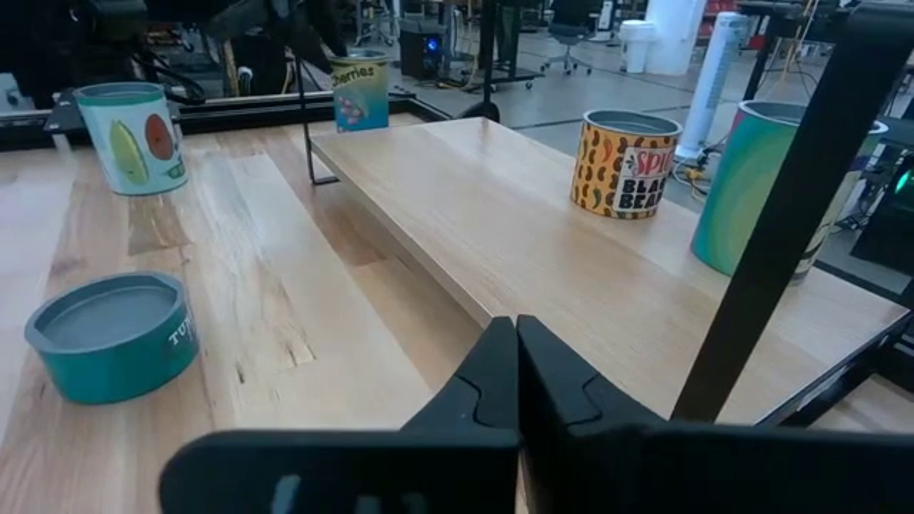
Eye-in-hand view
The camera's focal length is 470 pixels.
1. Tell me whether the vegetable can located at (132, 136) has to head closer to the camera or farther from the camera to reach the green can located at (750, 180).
closer
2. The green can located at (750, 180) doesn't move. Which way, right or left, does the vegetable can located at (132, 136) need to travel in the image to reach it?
right
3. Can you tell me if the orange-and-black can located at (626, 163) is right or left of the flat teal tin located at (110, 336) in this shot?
right
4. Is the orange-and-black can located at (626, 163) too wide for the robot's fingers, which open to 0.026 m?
yes
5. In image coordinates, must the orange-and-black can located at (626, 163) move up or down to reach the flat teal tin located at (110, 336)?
down
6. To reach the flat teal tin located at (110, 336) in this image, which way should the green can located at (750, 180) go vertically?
down
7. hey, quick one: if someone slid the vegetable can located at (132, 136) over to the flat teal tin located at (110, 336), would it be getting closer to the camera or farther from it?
closer
